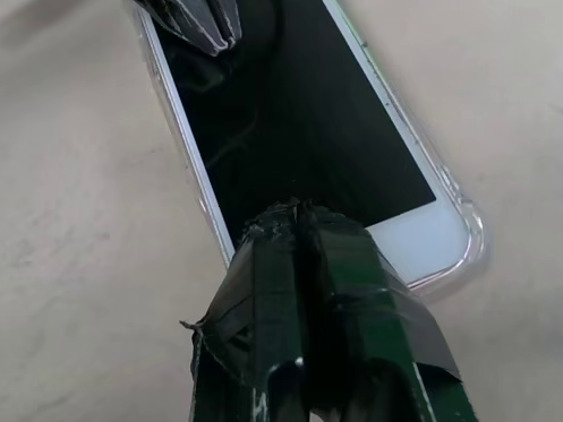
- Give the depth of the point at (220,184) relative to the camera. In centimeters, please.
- Roughly 11.6 cm
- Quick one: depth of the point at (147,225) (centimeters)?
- Roughly 12.0 cm
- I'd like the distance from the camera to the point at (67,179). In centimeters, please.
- Roughly 12.7 cm
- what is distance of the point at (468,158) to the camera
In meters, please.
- Roughly 0.121 m
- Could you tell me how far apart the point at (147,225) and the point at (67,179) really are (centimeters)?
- Roughly 3.1 cm
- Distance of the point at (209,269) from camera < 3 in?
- No
